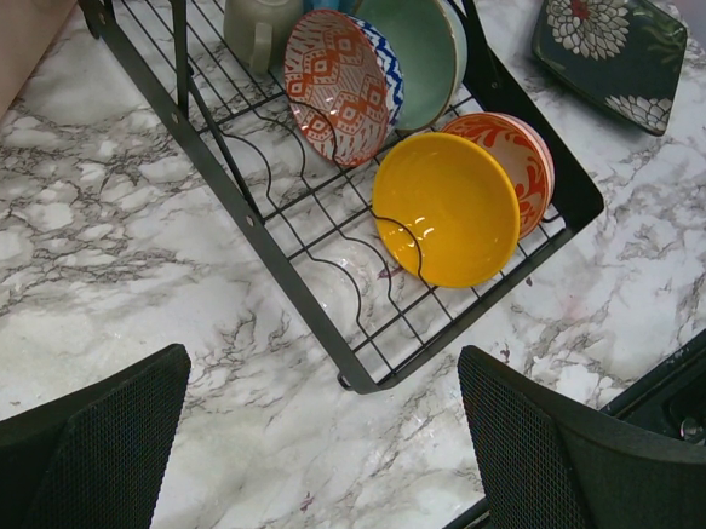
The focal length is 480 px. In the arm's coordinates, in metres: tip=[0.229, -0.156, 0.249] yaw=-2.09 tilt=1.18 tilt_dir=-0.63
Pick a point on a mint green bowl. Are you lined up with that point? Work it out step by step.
Mint green bowl: pixel (425, 39)
Where the gripper would land, going straight down: (257, 406)
Offset right in the image ≈ 0.109 m
Offset up in the image ≈ 0.282 m
Image right, in the arm's axes = (cos(yaw), sin(yaw)) = (cos(-2.09), sin(-2.09)) = (-0.496, -0.868)
Image up, in the arm's axes = (-sin(yaw), cos(yaw)) = (0.868, -0.496)
Move = offset right × image right + offset up × image up = 0.109 × (-0.496, -0.868) + 0.282 × (0.868, -0.496) = (0.191, -0.234) m
New position = tip + move = (0.229, -0.156) + (0.191, -0.234) = (0.420, -0.390) m
Distance to move = √(0.191² + (-0.234)²) = 0.302 m
Lined up (within 0.02 m)? 0.302 ≥ 0.02, so no
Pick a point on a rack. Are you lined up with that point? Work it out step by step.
Rack: pixel (300, 208)
Where the gripper would land, going straight down: (257, 406)
Offset right in the image ≈ 0.028 m
Offset up in the image ≈ 0.169 m
Image right, in the arm's axes = (cos(yaw), sin(yaw)) = (cos(-2.09), sin(-2.09)) = (-0.496, -0.868)
Image up, in the arm's axes = (-sin(yaw), cos(yaw)) = (0.868, -0.496)
Move = offset right × image right + offset up × image up = 0.028 × (-0.496, -0.868) + 0.169 × (0.868, -0.496) = (0.133, -0.108) m
New position = tip + move = (0.229, -0.156) + (0.133, -0.108) = (0.362, -0.264) m
Distance to move = √(0.133² + (-0.108)²) = 0.171 m
Lined up (within 0.02 m)? 0.171 ≥ 0.02, so no
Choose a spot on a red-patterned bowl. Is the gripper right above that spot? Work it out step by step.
Red-patterned bowl: pixel (333, 75)
Where the gripper would land, going straight down: (257, 406)
Offset right in the image ≈ 0.045 m
Offset up in the image ≈ 0.273 m
Image right, in the arm's axes = (cos(yaw), sin(yaw)) = (cos(-2.09), sin(-2.09)) = (-0.496, -0.868)
Image up, in the arm's axes = (-sin(yaw), cos(yaw)) = (0.868, -0.496)
Move = offset right × image right + offset up × image up = 0.045 × (-0.496, -0.868) + 0.273 × (0.868, -0.496) = (0.215, -0.174) m
New position = tip + move = (0.229, -0.156) + (0.215, -0.174) = (0.444, -0.330) m
Distance to move = √(0.215² + (-0.174)²) = 0.277 m
Lined up (within 0.02 m)? 0.277 ≥ 0.02, so no
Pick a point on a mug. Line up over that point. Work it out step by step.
Mug: pixel (258, 27)
Where the gripper would land, going straight down: (257, 406)
Offset right in the image ≈ -0.022 m
Offset up in the image ≈ 0.283 m
Image right, in the arm's axes = (cos(yaw), sin(yaw)) = (cos(-2.09), sin(-2.09)) = (-0.496, -0.868)
Image up, in the arm's axes = (-sin(yaw), cos(yaw)) = (0.868, -0.496)
Move = offset right × image right + offset up × image up = -0.022 × (-0.496, -0.868) + 0.283 × (0.868, -0.496) = (0.257, -0.121) m
New position = tip + move = (0.229, -0.156) + (0.257, -0.121) = (0.486, -0.277) m
Distance to move = √(0.257² + (-0.121)²) = 0.284 m
Lined up already (within 0.02 m)? 0.284 ≥ 0.02, so no
